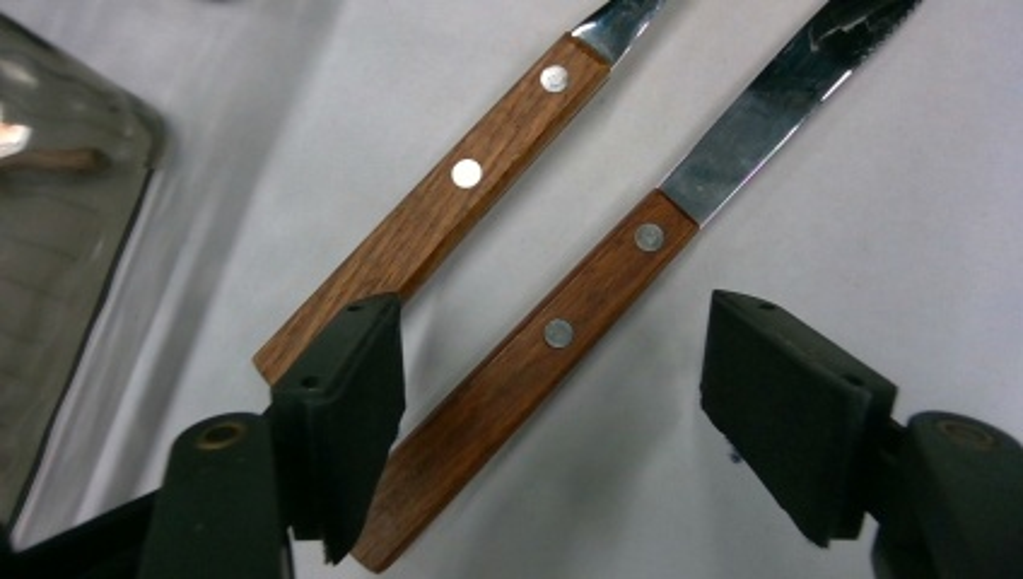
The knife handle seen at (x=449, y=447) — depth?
107 millimeters or so.
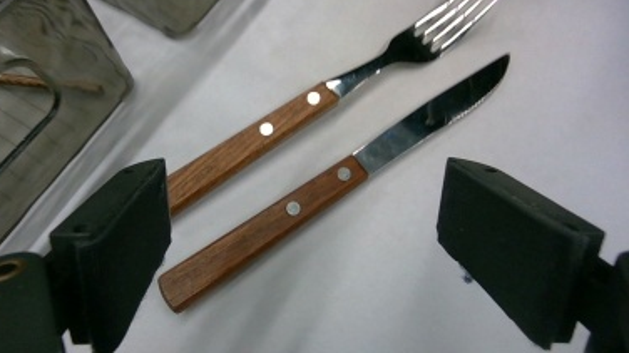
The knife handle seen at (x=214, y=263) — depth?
146 millimeters or so.
